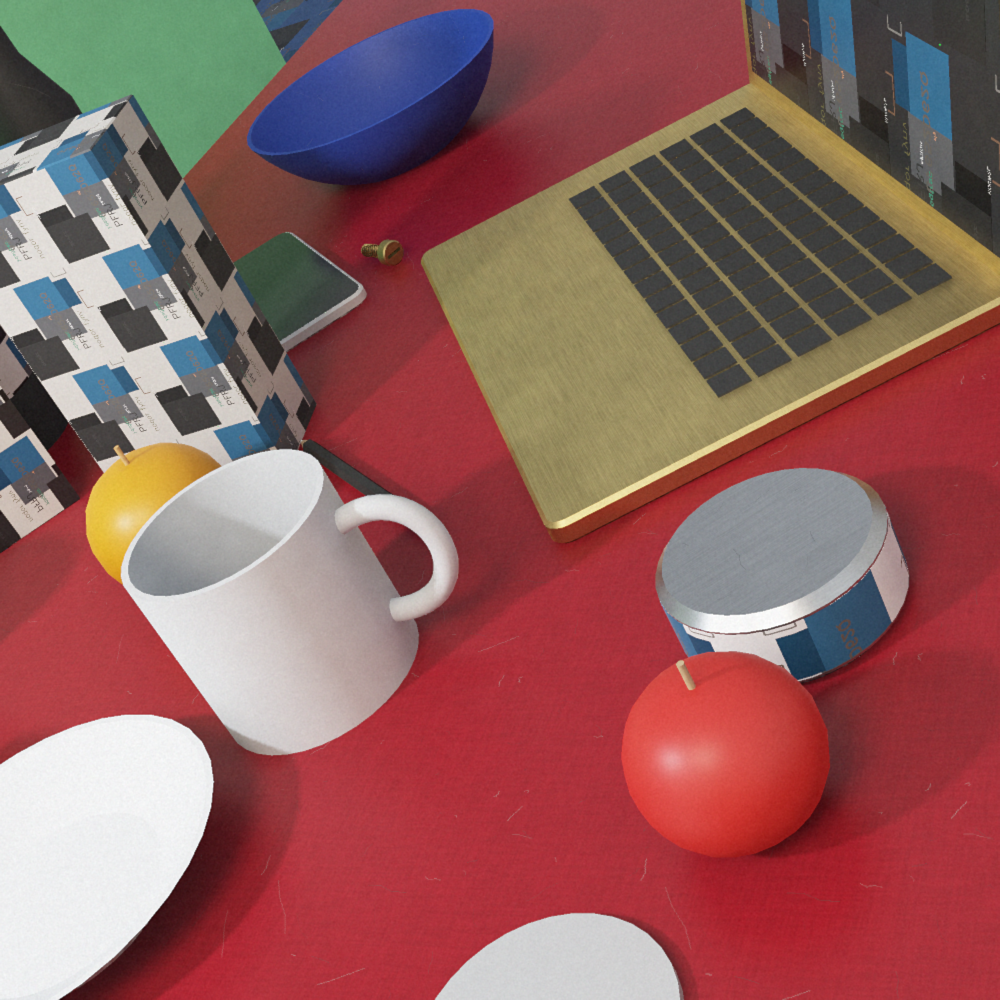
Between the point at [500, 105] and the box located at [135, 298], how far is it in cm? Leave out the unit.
41.8

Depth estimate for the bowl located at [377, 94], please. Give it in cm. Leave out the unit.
119.7

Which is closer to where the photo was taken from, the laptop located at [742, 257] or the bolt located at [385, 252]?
laptop

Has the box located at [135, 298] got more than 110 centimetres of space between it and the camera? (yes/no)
No

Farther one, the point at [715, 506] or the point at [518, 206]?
point at [518, 206]

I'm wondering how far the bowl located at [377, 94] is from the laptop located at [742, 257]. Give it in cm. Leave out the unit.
48.3

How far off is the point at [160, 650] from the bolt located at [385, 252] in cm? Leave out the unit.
32.3

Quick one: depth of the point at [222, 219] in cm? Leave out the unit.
119.4

